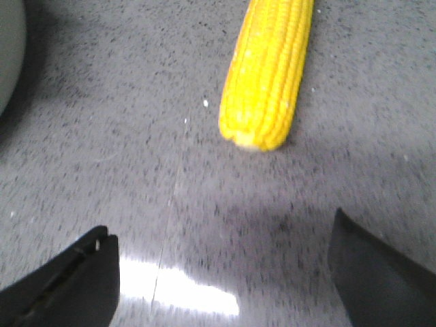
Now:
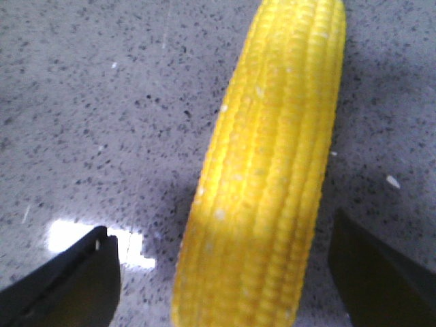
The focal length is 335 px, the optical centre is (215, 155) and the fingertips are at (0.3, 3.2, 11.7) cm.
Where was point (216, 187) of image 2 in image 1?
[245, 43]
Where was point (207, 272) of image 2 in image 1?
[241, 82]
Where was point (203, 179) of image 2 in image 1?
[237, 44]
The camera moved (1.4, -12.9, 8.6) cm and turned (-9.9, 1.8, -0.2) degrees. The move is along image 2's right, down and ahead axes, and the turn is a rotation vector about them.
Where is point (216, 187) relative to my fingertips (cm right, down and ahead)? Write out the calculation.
Same point in image 1: (245, 43)
Lens distortion: small
Corrected for the turn = (245, 43) rotated by (9.9, -1.8, 0.2) degrees = (237, -26)
Disparity in y = -26 − 187 = -213 px
Pixels from centre = -26 − 155 = -181 px
Depth = (focal length × move down − pixels from centre × move ahead) / disparity = (335 × (-12.9) − (-181) × 8.6) / (-213) = (-4321.5 − (-1556.6)) / (-213) = -2764.9 / (-213) = 13.0 cm
Right of the camera = (x − centre x) × depth / focal length = (216 − 215) × 13.0 / 335 = 0.0 cm
Down from the camera = (y − centre y) × depth / focal length = (187 − 155) × 13.0 / 335 = 1.2 cm
From the fingertips = (right, down, depth) − fingertips = (0.0, 1.2, 13.0) − (0.3, 3.2, 11.7) = (-0.3, -2.0, 1.3) cm
Would the fingertips close on that exact spot? no
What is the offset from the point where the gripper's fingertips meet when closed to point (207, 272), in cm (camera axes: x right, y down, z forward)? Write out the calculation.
Same point in image 1: (241, 82)
Lens distortion: small
Corrected for the turn = (241, 82) rotated by (9.9, -1.8, 0.2) degrees = (232, 19)
Disparity in y = 19 − 272 = -253 px
Pixels from centre = 19 − 155 = -136 px
Depth = (focal length × move down − pixels from centre × move ahead) / disparity = (335 × (-12.9) − (-136) × 8.6) / (-253) = (-4321.5 − (-1169.6)) / (-253) = -3151.9 / (-253) = 12.5 cm
Right of the camera = (x − centre x) × depth / focal length = (207 − 215) × 12.5 / 335 = -0.3 cm
Down from the camera = (y − centre y) × depth / focal length = (272 − 155) × 12.5 / 335 = 4.4 cm
From the fingertips = (right, down, depth) − fingertips = (-0.3, 4.4, 12.5) − (0.3, 3.2, 11.7) = (-0.6, 1.2, 0.8) cm
Would the fingertips close on that exact spot? maybe
